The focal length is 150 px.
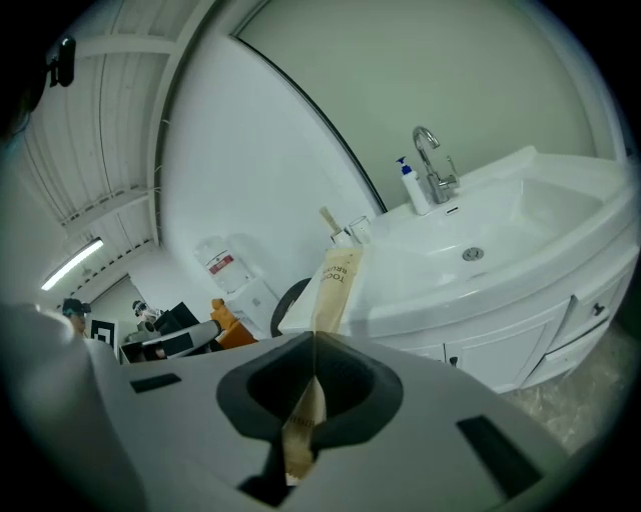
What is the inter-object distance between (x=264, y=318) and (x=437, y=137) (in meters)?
1.45

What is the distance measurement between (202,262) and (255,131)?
953 mm

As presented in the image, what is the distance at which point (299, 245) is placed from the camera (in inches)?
33.49

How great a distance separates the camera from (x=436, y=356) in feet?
0.78

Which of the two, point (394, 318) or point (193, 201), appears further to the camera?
point (193, 201)

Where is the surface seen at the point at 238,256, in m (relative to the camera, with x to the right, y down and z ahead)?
(-0.678, 0.004, 1.175)

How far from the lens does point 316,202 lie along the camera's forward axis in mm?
680

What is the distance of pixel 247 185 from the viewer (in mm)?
794

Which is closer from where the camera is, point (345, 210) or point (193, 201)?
point (345, 210)

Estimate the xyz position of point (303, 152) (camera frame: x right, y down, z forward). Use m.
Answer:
(-0.070, -0.455, 0.585)

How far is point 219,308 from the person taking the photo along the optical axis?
1962 millimetres

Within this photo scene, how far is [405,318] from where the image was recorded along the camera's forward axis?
18.9cm

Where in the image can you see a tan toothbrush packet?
(339, 282)

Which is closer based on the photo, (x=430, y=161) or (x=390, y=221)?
(x=430, y=161)

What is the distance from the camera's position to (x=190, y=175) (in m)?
0.99

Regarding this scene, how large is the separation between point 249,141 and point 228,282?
0.94 m

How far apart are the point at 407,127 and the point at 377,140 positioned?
146 millimetres

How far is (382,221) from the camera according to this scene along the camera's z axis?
0.57m
